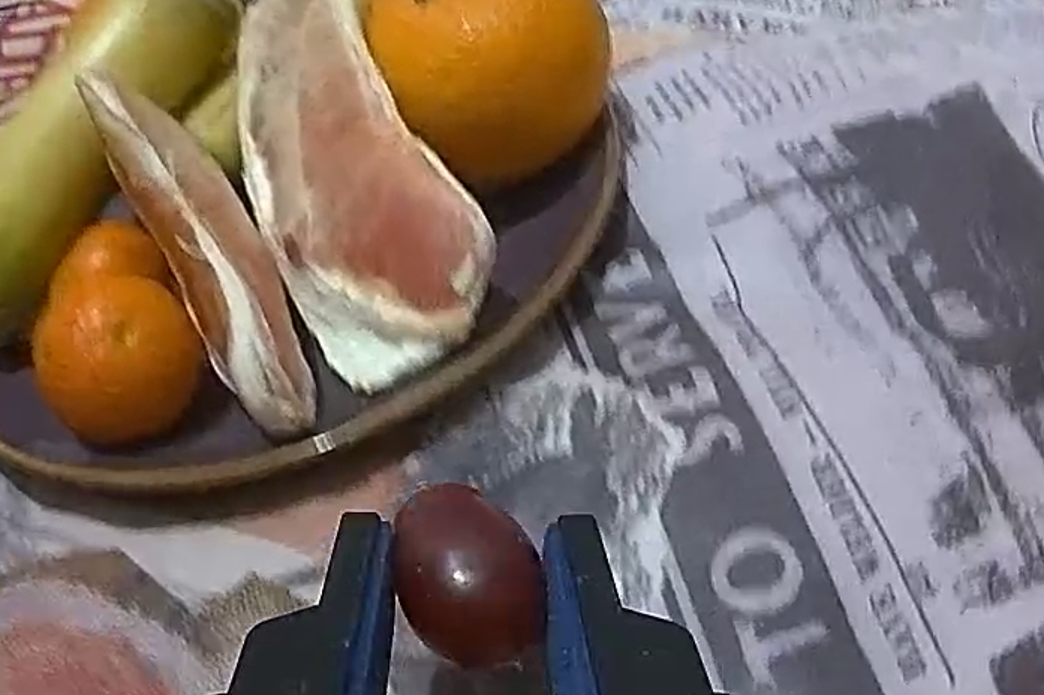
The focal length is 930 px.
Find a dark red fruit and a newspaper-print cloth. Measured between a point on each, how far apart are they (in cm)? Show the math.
Dark red fruit: at (463, 562), depth ~ 11.1 cm
Newspaper-print cloth: at (1004, 366), depth ~ 17.2 cm
Offset in the image plane ~ 11.7 cm
Depth offset = 17.2 - 11.1 = 6.1 cm
Distance = sqrt(offset in the image plane**2 + depth offset**2) = sqrt(11.7**2 + 6.1**2) = 13.2 cm
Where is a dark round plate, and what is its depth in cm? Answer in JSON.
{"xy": [545, 225], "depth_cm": 21.4}
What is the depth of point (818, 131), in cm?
22.7
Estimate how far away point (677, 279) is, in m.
0.204
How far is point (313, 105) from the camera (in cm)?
21.3
